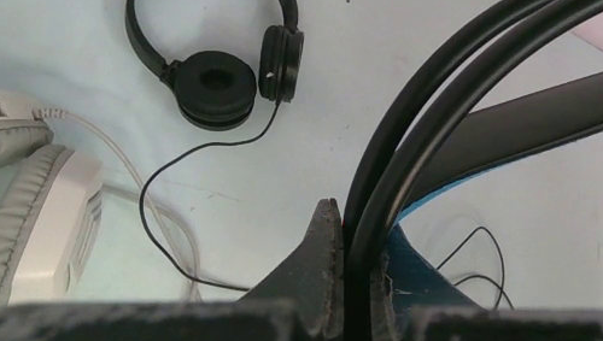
In this image, is the point at 170,93 over 800 millimeters away from the camera? (yes/no) no
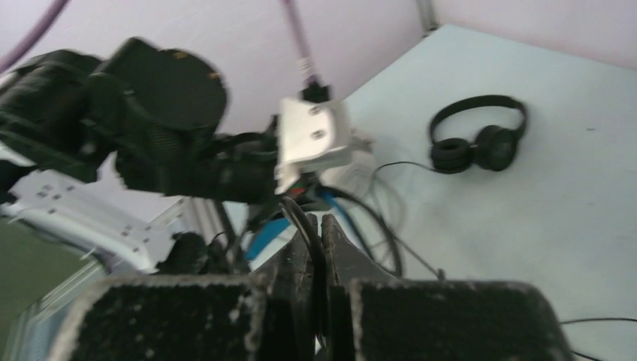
In this image, is the point at 48,220 over 200 millimeters away from the camera? (yes/no) yes
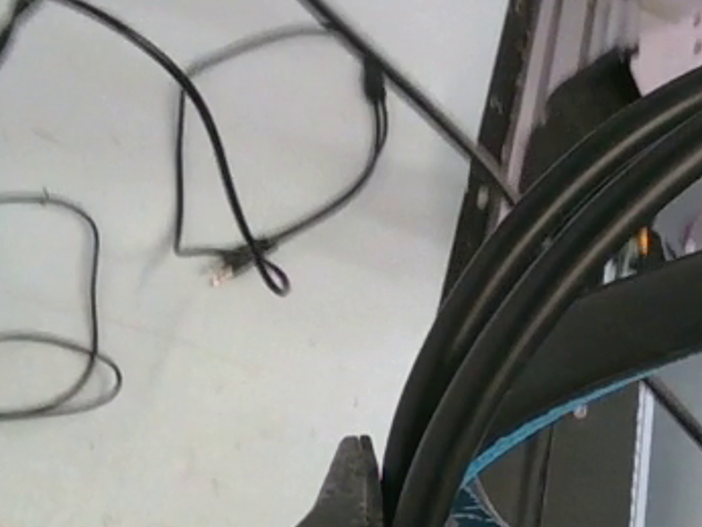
In this image, is the point at 243,27 over 510 millimeters away from the camera? (yes/no) yes
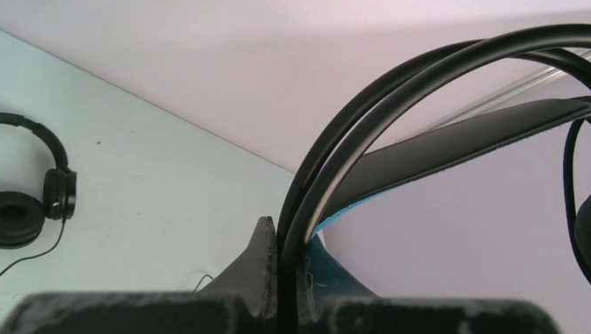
In this image, is the point at 169,190 over 1000 millimeters away from the camera? (yes/no) no
